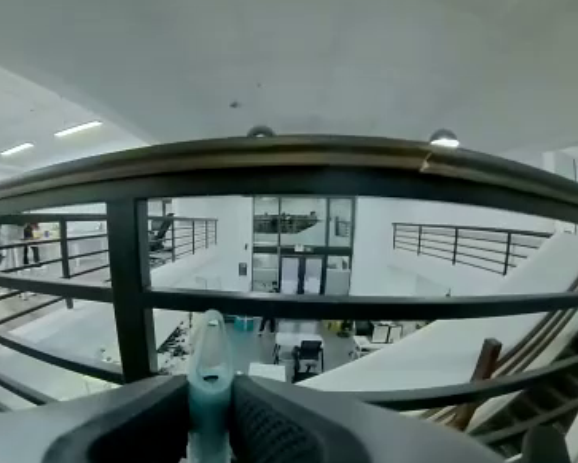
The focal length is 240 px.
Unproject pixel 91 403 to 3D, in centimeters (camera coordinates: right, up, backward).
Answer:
(-5.9, -5.6, -4.8)

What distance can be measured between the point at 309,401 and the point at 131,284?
1.138ft

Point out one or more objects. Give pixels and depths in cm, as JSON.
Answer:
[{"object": "broom", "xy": [207, 395], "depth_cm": 8.3}]

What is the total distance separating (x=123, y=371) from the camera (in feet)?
1.047

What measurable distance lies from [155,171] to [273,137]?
0.168 meters

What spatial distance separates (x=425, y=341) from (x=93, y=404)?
8.468 feet

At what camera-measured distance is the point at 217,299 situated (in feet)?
1.103

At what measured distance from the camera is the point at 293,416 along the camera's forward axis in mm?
67

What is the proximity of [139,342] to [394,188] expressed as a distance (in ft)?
1.493

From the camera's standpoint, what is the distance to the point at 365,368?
187.8 cm

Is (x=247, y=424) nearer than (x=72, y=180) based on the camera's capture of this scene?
Yes

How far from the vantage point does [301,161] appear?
316 millimetres

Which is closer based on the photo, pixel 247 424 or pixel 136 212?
pixel 247 424

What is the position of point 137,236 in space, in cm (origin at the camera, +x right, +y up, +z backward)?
(-22.5, -0.3, -31.5)

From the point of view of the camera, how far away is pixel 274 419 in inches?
2.76

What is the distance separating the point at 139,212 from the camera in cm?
31.9

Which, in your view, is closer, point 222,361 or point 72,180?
point 222,361

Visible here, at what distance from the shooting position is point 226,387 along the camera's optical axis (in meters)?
0.087
